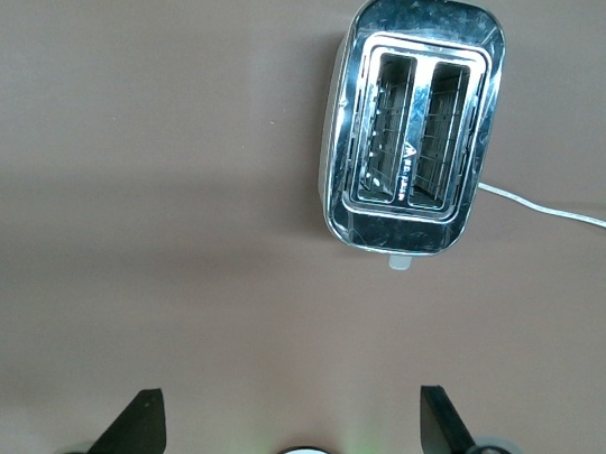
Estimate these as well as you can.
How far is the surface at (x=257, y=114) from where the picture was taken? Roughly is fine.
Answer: approximately 59 cm
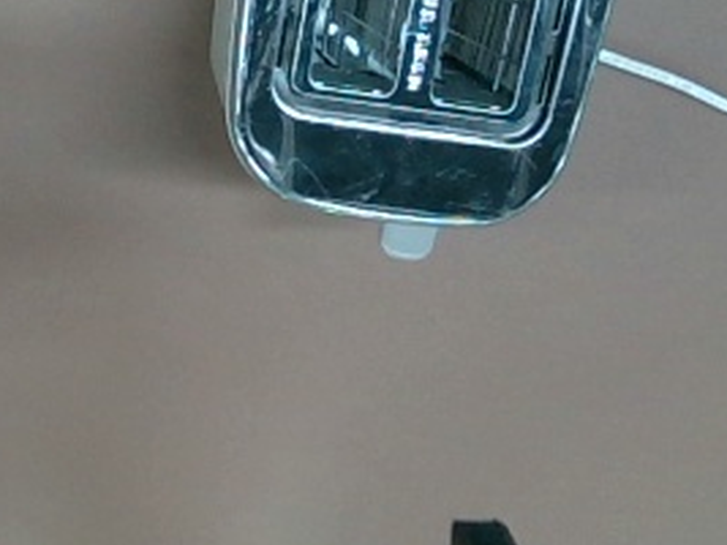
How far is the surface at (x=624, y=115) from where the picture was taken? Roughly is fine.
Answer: approximately 66 cm
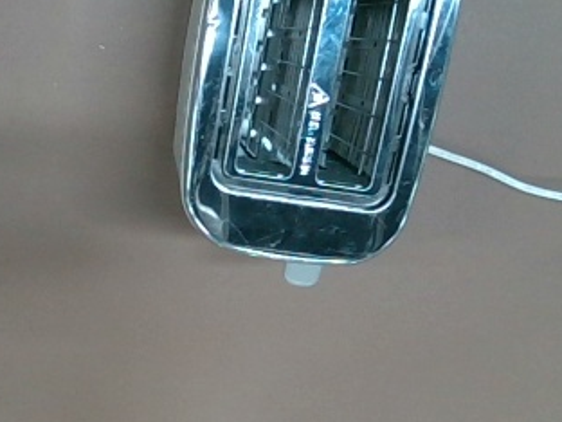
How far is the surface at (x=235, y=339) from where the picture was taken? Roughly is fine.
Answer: approximately 66 cm
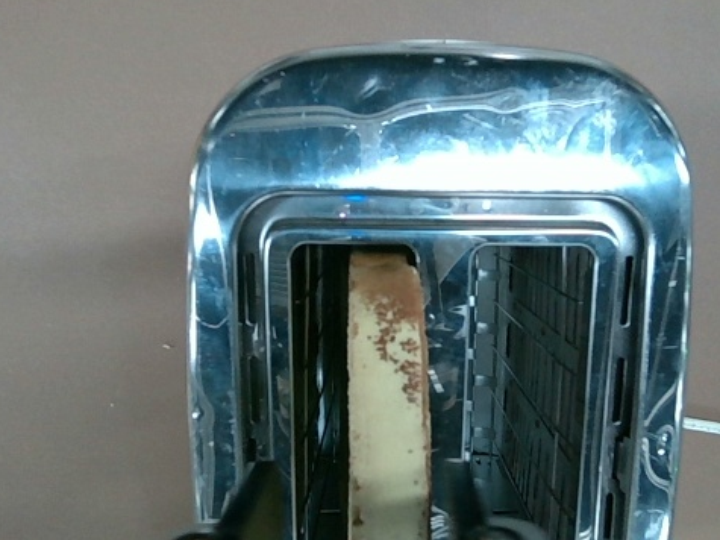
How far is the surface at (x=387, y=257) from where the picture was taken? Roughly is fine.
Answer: approximately 17 cm
